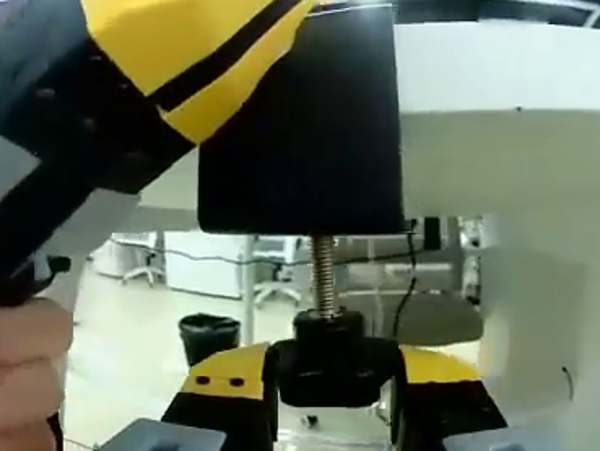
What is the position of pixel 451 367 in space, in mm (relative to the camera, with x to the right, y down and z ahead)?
(41, 41, 85)

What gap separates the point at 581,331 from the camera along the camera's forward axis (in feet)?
1.262

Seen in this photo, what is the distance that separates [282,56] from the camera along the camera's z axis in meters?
0.083

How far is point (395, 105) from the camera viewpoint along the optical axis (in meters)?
0.076

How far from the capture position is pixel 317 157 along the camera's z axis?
8.1 cm

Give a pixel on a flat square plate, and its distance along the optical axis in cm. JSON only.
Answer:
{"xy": [304, 124], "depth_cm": 8.2}

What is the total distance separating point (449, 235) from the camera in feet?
3.994

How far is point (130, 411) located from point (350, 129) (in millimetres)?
1394

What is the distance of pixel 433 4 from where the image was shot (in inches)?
104.51

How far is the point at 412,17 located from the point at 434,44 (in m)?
3.712

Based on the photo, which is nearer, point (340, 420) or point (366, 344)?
point (366, 344)

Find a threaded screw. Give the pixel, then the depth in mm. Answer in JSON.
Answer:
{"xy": [324, 275], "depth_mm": 101}

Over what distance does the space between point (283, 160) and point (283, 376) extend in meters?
0.063

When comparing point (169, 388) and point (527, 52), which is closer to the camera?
point (527, 52)

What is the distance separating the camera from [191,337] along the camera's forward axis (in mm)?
1259

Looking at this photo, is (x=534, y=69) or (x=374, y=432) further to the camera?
(x=374, y=432)

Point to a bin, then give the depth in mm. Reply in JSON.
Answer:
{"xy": [200, 336], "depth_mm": 1252}

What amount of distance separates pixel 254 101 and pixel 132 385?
5.199 feet

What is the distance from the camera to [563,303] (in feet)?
1.492

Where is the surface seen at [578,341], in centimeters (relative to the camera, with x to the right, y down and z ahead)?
(42.9, 20.4, 39.4)

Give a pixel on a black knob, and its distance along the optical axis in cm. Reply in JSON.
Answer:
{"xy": [329, 370], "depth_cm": 9.3}
